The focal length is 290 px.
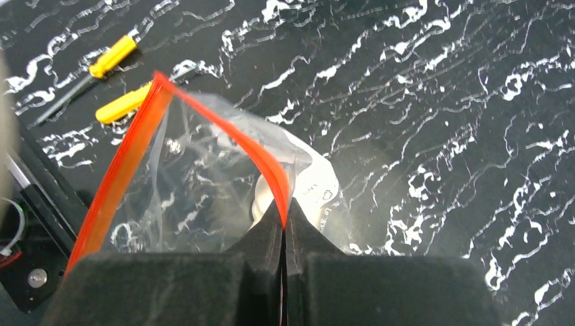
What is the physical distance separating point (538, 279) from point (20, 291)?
0.601 m

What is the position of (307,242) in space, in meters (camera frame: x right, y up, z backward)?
(0.006, -0.023, -0.089)

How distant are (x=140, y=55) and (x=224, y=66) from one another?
0.116 meters

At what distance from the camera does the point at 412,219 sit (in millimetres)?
357

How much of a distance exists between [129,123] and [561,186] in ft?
1.834

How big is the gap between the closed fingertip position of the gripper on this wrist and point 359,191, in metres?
0.233

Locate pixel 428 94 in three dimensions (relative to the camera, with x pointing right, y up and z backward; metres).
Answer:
(0.189, 0.096, -0.392)

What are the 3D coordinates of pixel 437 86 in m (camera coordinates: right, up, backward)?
(0.202, 0.107, -0.395)

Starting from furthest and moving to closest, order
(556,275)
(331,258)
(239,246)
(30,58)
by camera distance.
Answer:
(30,58) > (556,275) > (239,246) > (331,258)

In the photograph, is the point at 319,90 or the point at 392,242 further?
the point at 319,90

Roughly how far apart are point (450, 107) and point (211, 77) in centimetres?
32.2

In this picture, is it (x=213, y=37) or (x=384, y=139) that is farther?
(x=213, y=37)

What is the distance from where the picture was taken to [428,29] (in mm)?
414

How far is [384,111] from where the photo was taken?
38.6cm

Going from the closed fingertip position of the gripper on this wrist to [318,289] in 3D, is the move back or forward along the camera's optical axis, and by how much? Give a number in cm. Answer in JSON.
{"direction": "back", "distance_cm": 11.6}

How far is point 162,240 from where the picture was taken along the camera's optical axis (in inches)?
13.95

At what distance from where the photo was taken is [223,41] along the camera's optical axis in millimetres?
404

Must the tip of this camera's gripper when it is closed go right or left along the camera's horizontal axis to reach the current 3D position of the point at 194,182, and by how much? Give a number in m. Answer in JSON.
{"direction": "left", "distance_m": 0.117}

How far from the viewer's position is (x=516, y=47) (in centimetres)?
41.1

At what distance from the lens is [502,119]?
38.7 cm

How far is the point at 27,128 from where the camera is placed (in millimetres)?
374

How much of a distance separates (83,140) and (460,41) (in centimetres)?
52.7

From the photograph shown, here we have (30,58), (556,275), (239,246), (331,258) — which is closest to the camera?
(331,258)

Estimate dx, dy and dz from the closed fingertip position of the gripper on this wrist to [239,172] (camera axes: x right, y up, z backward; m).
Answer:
(-0.059, 0.010, -0.222)

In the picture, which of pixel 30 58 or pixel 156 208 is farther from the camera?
pixel 30 58

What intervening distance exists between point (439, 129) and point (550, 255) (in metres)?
0.198

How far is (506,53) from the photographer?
40.8cm
